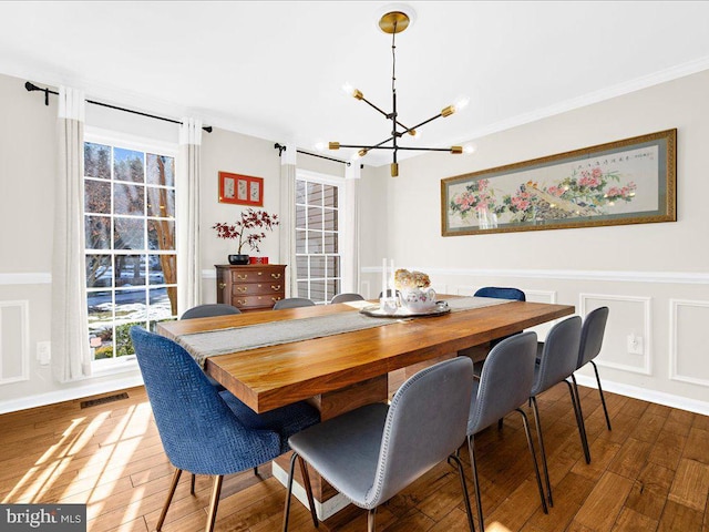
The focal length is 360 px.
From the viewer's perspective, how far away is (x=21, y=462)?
208 centimetres

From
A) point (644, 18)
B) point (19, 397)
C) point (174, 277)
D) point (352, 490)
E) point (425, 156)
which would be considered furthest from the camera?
point (425, 156)

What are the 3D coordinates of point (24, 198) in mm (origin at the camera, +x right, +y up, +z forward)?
(-2640, 537, 2846)

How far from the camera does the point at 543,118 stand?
3627mm

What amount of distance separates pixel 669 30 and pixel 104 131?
4.44 m

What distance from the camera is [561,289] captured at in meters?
3.53

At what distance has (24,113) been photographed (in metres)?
2.84

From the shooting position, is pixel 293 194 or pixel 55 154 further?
pixel 293 194

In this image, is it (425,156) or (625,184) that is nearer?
(625,184)

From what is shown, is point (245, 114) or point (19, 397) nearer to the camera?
point (19, 397)

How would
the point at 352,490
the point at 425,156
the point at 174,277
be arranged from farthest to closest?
the point at 425,156
the point at 174,277
the point at 352,490

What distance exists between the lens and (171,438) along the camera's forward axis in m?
1.27

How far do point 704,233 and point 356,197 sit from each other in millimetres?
3555

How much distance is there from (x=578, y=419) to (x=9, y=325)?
162 inches

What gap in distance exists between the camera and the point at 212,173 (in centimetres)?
379

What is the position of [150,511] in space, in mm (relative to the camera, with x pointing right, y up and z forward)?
(-970, -1165, 1687)

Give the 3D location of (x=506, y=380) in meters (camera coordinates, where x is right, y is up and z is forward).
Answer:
(0.62, -0.47, 1.45)

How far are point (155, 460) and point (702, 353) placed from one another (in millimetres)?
3995

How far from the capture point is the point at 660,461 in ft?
6.82

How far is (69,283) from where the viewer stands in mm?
2922

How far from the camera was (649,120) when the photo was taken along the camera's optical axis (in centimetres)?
301

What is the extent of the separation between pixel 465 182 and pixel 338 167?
1.74 meters

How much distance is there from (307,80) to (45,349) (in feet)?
10.2
